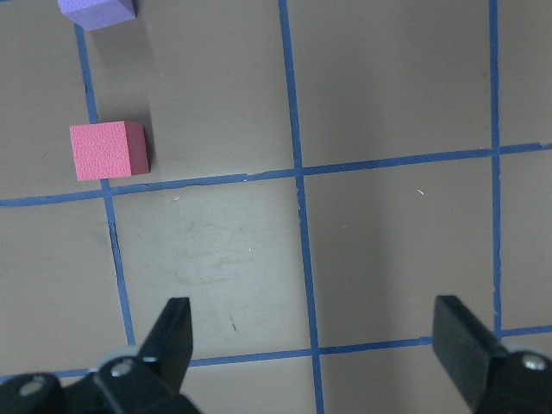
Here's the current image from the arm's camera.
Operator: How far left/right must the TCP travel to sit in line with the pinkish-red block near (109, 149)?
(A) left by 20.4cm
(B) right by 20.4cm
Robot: A
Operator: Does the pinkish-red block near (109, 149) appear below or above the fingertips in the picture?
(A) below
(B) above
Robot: B
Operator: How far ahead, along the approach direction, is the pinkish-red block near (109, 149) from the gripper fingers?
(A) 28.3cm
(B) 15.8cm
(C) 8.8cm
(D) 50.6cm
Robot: A
